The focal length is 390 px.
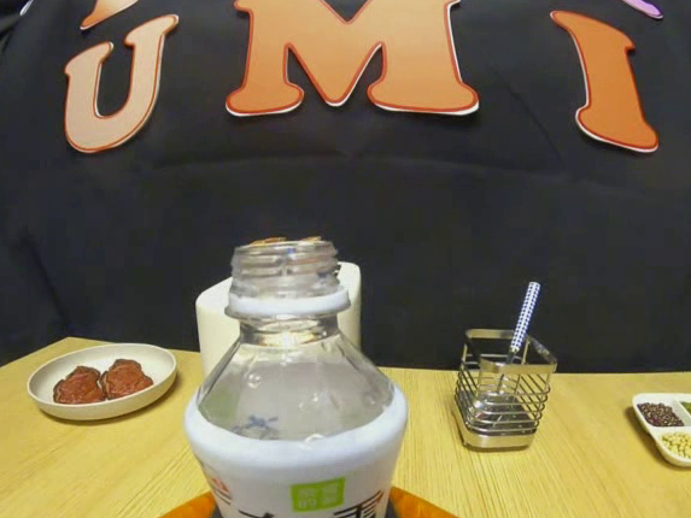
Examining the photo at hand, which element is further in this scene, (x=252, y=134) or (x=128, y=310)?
(x=128, y=310)

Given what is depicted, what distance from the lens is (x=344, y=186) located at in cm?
51.8

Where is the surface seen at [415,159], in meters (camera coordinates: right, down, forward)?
(0.092, -0.151, 0.498)

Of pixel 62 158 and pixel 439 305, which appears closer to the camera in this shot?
pixel 439 305

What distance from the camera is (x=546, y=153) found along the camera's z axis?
1.532 ft

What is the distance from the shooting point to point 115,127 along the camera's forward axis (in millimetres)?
593

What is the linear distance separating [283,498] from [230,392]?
0.104ft

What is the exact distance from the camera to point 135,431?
0.299m

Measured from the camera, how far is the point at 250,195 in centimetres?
54.7

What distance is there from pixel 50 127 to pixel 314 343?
90.4cm

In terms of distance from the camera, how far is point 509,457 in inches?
10.82

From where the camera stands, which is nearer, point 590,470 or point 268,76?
point 590,470

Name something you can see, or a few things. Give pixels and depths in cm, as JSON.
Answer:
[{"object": "bottle", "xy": [298, 459], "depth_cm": 7.2}, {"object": "white cup", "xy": [214, 321], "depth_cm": 26.2}]

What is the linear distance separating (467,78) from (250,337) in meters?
0.529

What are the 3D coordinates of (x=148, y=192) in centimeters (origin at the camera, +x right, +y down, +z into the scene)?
(-31.5, -13.9, 58.8)

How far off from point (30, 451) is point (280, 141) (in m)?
0.524

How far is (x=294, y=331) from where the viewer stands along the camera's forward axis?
0.291 ft

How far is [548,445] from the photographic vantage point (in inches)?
11.31
